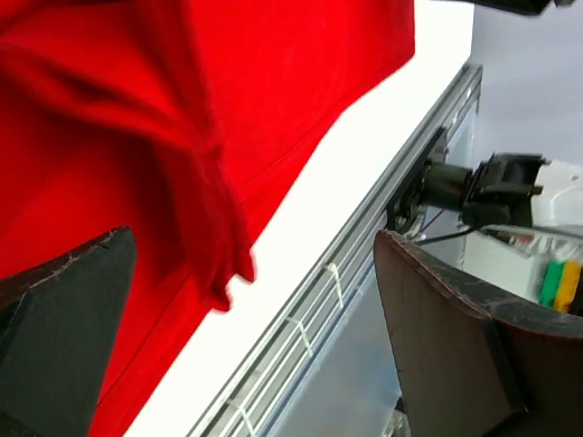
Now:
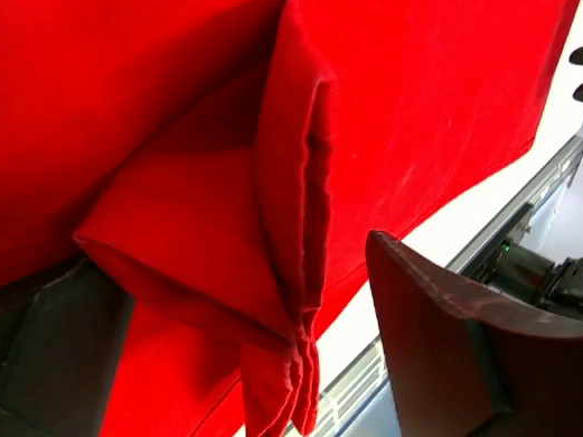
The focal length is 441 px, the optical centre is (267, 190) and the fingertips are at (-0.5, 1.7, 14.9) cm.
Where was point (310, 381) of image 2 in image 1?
[236, 216]
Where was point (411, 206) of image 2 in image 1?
[308, 97]
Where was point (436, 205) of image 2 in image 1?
[340, 105]
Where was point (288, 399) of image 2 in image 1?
[219, 232]
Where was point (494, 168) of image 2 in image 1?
[384, 73]
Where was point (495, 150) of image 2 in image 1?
[378, 53]
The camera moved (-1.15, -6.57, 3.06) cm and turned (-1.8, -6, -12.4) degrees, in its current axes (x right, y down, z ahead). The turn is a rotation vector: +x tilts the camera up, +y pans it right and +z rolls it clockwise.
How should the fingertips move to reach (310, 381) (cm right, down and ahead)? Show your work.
Match in image 1: (236, 216)
Lens distortion: small
Without the rotation = (236, 216) rotated by (1.8, 6, 12.4) degrees = (279, 200)
Parallax in y = 200 - 381 = -181 px
Pixels from centre = 200 - 190 = 10 px
Depth = (focal length * move down - pixels from centre * move ahead) / parallax = (441 * (-6.57) - 10 * 3.06) / (-181) = (-2897.37 - 30.6) / (-181) = -2927.97 / (-181) = 16.2 cm
Right of the camera = (x - centre x) * depth / focal length = (310 - 267) * 16.2 / 441 = 1.6 cm
Down from the camera = (y - centre y) * depth / focal length = (381 - 190) * 16.2 / 441 = 7.0 cm
Offset = (right, down, depth) - fingertips = (1.6, 7.0, 16.2) - (-0.5, 1.7, 14.9) = (2.1, 5.3, 1.3) cm
If I closed now, would that point be between the fingertips? no
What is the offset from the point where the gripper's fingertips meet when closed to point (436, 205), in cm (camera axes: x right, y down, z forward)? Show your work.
Match in image 1: (340, 105)
Lens distortion: small
Without the rotation = (340, 105) rotated by (1.8, 6, 12.4) degrees = (408, 112)
Parallax in y = 112 - 205 = -93 px
Pixels from centre = 112 - 190 = -78 px
Depth = (focal length * move down - pixels from centre * move ahead) / parallax = (441 * (-6.57) - (-78) * 3.06) / (-93) = (-2897.37 - (-238.68)) / (-93) = -2658.69 / (-93) = 28.6 cm
Right of the camera = (x - centre x) * depth / focal length = (436 - 267) * 28.6 / 441 = 11.0 cm
Down from the camera = (y - centre y) * depth / focal length = (205 - 190) * 28.6 / 441 = 1.0 cm
Offset = (right, down, depth) - fingertips = (11.0, 1.0, 28.6) - (-0.5, 1.7, 14.9) = (11.5, -0.7, 13.7) cm
If I closed now, would that point be between the fingertips? no
